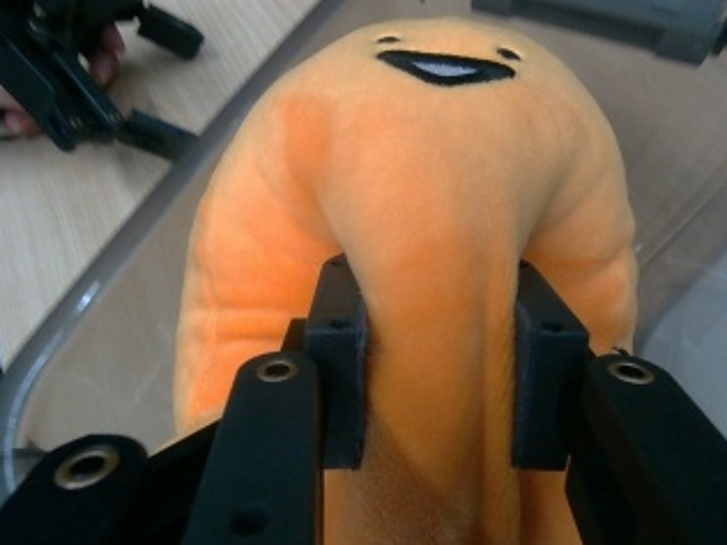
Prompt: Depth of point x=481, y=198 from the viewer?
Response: 8.5 cm.

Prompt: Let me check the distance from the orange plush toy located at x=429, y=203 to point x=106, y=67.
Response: 33.0 cm.

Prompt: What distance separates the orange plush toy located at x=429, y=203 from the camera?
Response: 8.4 cm.

